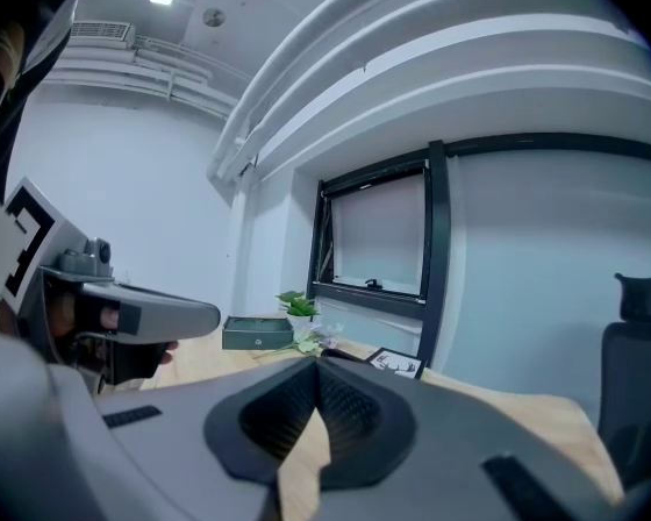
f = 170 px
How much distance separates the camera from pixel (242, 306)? Approx. 166.2 cm.
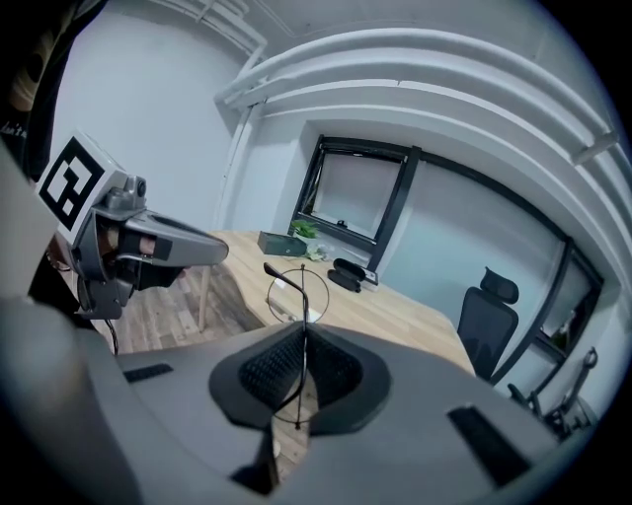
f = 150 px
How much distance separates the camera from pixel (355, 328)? Approx. 41.2 cm.
